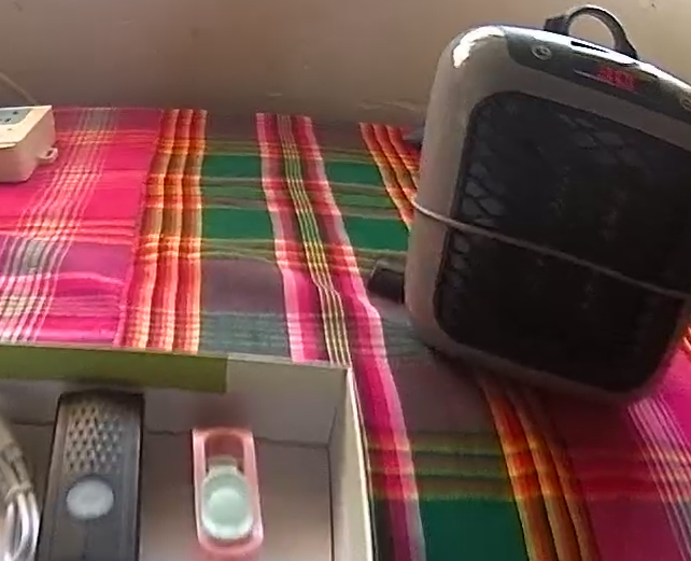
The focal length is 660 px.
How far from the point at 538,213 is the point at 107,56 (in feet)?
1.30

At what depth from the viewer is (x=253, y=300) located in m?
0.28

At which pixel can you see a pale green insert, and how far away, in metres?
(224, 509), 0.161 metres

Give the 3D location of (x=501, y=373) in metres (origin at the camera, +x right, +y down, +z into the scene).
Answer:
(0.063, 0.034, 0.261)

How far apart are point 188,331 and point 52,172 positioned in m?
0.18

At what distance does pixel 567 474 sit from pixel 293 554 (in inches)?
4.40

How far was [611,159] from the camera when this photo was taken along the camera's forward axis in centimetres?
21.0

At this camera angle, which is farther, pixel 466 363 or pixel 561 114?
pixel 466 363

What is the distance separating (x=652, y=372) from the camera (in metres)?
0.24

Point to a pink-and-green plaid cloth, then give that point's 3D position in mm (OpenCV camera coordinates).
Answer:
[650,500], at (122, 74, 228)

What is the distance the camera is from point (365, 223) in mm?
366

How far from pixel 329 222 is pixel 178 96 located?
0.23 m

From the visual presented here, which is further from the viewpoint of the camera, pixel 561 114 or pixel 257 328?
pixel 257 328

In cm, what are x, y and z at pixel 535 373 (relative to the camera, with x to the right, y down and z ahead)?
(7.5, 3.2, 25.2)

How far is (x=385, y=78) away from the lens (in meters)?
0.51

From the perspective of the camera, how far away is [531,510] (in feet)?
0.69

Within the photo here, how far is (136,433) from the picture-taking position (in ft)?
0.59

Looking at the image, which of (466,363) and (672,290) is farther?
(466,363)

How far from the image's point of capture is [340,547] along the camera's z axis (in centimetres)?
17.4
